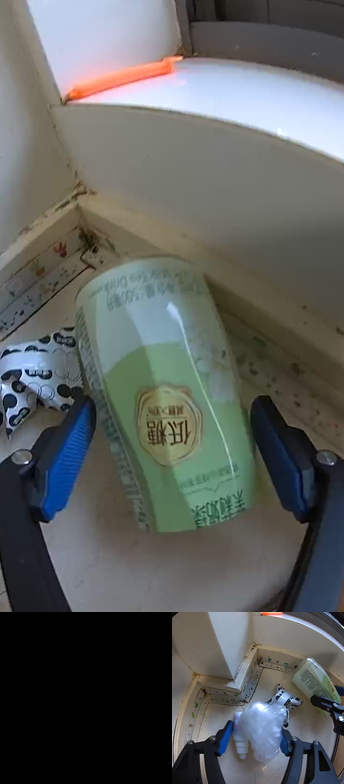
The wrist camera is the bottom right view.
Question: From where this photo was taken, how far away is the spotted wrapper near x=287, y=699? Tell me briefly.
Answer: That's 11.5 cm.

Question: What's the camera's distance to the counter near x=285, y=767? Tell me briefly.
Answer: Roughly 10.2 cm.

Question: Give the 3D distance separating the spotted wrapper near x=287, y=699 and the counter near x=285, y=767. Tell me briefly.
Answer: Straight line: 12.4 cm.

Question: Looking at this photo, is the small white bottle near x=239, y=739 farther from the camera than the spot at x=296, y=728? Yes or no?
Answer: No

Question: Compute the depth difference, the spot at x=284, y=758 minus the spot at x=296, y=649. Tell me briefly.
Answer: Looks like -2.7 cm.

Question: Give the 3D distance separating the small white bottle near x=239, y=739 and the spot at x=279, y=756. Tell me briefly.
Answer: 8.0 cm or so.

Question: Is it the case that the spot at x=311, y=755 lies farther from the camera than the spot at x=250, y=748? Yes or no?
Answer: No

